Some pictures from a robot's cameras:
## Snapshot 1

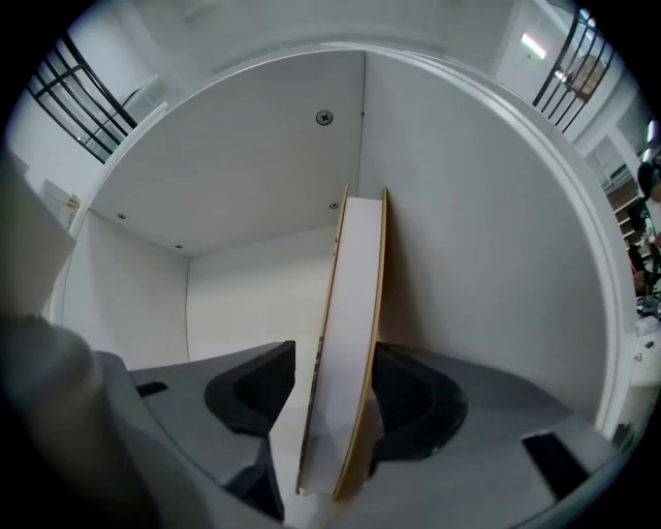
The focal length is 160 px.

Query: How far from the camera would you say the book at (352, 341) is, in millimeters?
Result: 82
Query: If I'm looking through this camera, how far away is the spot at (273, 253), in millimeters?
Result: 278
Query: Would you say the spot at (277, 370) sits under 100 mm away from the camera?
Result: Yes
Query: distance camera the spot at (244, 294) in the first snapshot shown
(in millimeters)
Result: 262
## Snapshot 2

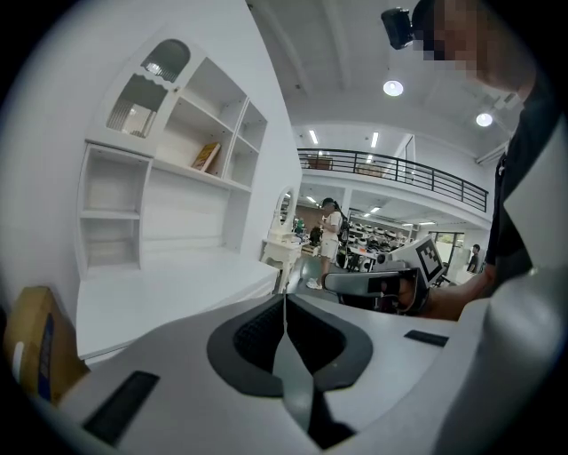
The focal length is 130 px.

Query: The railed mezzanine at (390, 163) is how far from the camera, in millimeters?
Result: 3445
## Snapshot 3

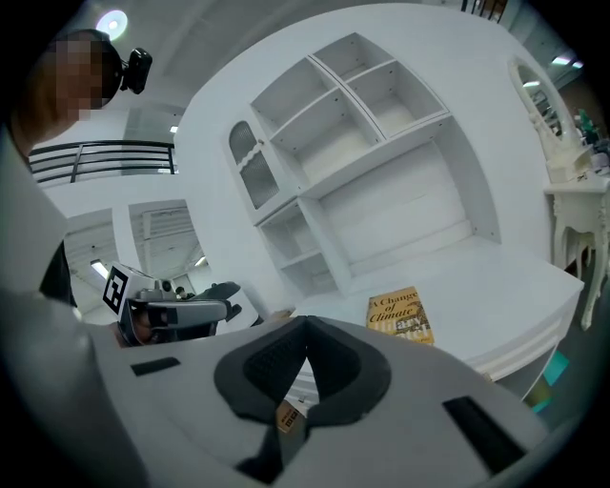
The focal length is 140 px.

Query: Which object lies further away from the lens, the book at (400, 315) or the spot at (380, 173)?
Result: spot at (380, 173)
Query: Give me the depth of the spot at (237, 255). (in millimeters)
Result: 1268
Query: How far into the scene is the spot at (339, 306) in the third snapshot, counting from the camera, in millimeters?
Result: 580
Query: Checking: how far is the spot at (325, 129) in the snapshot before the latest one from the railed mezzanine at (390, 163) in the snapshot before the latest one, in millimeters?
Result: 2713
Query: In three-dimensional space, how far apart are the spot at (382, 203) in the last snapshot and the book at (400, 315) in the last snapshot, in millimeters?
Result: 545
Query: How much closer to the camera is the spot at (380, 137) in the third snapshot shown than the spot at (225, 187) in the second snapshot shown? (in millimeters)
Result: 617
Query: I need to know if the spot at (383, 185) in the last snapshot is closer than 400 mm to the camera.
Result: No
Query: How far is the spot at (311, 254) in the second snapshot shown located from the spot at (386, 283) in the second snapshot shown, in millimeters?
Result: 1956
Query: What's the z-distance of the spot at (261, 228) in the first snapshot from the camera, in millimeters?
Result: 258
